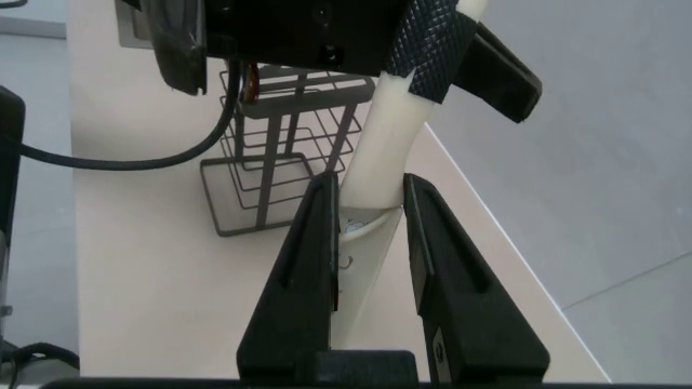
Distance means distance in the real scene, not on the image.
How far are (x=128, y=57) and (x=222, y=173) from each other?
11.36 inches

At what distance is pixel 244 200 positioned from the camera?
488 millimetres

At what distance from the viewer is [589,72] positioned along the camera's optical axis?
467mm

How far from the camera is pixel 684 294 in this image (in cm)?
40.6

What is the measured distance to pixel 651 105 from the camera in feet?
1.366

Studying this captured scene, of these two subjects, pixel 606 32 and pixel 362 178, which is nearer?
pixel 362 178

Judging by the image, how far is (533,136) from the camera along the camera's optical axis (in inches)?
21.31

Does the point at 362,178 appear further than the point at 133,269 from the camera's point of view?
No

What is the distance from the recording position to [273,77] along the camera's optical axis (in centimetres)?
34.6

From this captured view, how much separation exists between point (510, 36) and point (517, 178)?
0.744 feet

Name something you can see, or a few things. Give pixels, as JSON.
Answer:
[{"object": "knife", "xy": [389, 141]}]

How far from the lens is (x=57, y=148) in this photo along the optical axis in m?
1.399

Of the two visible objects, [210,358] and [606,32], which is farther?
[606,32]

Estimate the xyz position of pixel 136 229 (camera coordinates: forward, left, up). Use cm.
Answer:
(41.1, 24.2, -4.1)

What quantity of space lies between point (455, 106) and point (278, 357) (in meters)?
0.664

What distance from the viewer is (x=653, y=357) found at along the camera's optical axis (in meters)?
0.438

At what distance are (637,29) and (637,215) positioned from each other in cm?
22.7

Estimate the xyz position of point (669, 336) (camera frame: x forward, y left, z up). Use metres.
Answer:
(0.422, -0.395, -0.172)
